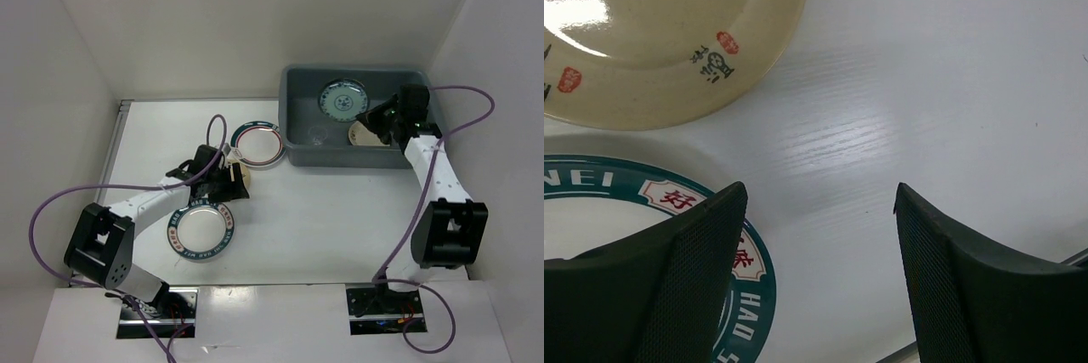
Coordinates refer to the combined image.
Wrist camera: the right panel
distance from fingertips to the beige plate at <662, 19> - 10 centimeters
